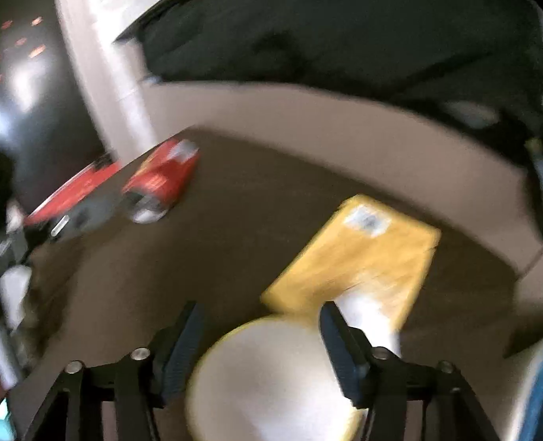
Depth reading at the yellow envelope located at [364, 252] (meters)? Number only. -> 0.201
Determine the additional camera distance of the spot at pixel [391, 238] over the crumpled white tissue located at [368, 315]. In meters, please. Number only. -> 0.047
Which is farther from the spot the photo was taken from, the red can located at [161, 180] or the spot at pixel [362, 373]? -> red can located at [161, 180]
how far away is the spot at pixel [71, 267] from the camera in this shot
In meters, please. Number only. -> 0.232
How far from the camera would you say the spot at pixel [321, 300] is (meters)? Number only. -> 0.175
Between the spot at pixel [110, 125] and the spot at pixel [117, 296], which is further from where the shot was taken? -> spot at pixel [110, 125]
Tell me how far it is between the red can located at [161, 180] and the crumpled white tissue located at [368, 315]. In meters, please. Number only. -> 0.237
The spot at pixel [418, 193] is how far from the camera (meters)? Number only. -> 0.233
